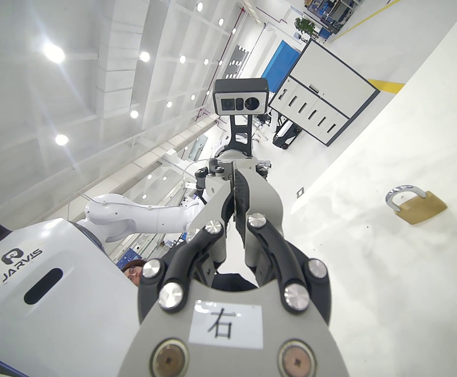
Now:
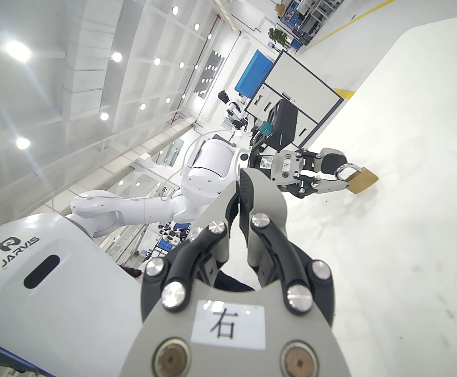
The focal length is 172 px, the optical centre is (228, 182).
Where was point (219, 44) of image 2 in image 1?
[243, 38]
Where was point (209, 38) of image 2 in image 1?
[233, 33]
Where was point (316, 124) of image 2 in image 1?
[347, 119]
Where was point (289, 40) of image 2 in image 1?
[317, 30]
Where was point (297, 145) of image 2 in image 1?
[325, 142]
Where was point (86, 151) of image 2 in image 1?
[117, 148]
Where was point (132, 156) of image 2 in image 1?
[159, 152]
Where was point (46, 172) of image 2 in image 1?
[82, 167]
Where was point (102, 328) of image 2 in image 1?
[100, 346]
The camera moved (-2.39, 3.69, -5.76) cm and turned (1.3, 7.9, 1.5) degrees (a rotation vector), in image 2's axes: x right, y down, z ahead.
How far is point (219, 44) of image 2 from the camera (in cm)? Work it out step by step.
In image 1: (243, 38)
Lens distortion: too large to triangulate
Estimated depth ≈ 508.6 cm
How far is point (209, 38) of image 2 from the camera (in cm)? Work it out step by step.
In image 1: (233, 33)
Lens distortion: too large to triangulate
Estimated depth ≈ 500.3 cm
